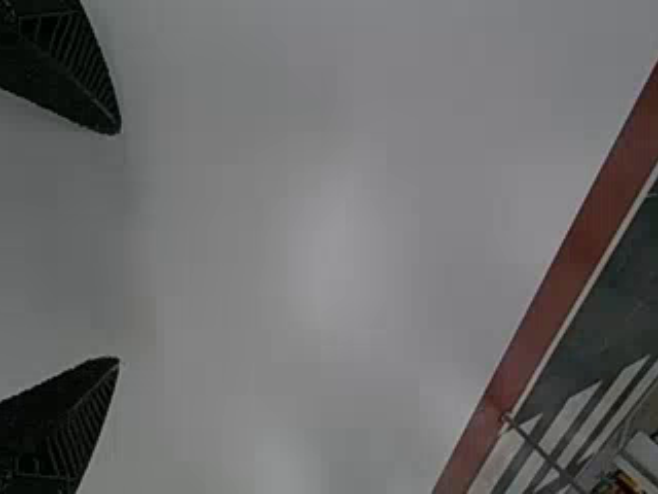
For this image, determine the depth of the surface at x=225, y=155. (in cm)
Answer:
20.7 centimeters
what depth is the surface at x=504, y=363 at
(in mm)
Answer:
2834 millimeters
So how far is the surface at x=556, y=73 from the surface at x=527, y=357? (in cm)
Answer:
301.9 centimeters
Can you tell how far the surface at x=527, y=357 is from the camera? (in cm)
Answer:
298.0 centimeters
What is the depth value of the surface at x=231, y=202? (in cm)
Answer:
22.3 centimeters
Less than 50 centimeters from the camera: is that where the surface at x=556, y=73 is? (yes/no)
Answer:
yes
